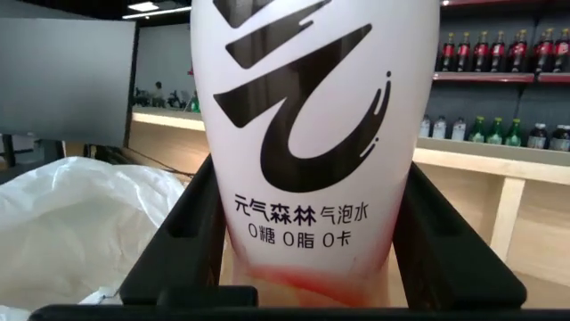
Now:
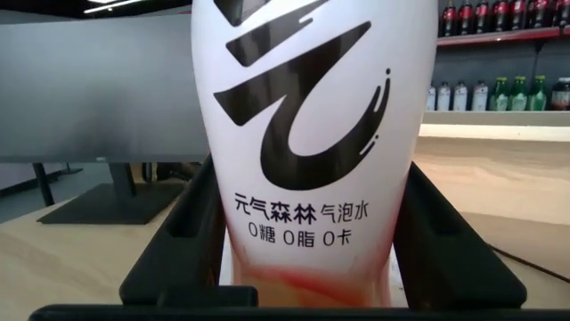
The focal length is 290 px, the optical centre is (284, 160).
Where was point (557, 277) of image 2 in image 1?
hidden
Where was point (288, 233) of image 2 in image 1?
moved
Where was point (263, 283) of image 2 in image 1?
moved
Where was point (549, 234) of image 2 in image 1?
hidden
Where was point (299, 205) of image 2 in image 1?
moved
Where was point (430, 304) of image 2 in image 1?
on the gripper
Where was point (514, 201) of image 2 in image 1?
hidden
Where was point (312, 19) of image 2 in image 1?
moved
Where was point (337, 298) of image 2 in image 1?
on the gripper
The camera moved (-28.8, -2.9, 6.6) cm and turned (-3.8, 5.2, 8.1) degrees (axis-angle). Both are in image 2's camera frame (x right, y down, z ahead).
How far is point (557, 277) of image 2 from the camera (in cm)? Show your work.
Match in image 1: hidden, so can't triangulate
Depth ≈ 35.8 cm
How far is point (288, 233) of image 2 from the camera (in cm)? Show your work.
Match in image 1: it moved, so can't triangulate
Depth ≈ 7.6 cm
